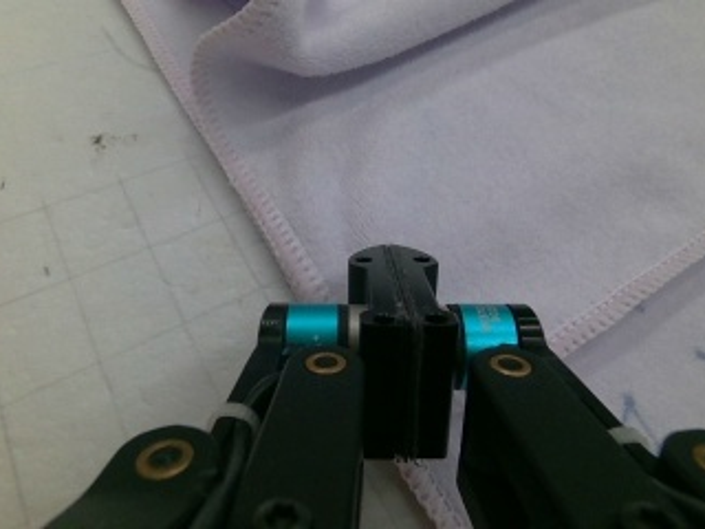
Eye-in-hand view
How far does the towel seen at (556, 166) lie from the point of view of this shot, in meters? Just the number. 0.16
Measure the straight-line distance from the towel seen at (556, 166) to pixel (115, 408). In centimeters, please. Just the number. 14
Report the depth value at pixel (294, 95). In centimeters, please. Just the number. 16
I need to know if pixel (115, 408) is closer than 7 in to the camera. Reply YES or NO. YES
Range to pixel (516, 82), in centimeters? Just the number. 18
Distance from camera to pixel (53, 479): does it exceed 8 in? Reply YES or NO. NO
